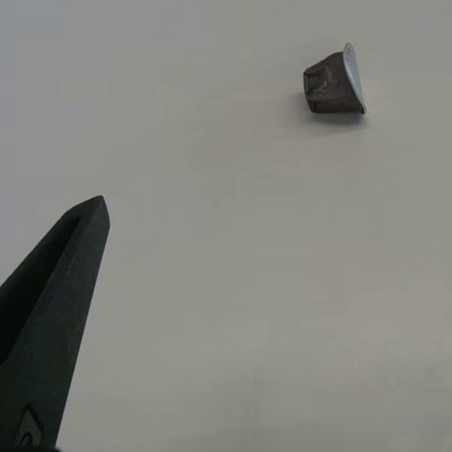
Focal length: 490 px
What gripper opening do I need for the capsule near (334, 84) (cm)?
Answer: Around 2.8 centimeters, I'd say.
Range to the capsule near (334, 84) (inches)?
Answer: Estimated at 9.3 inches.
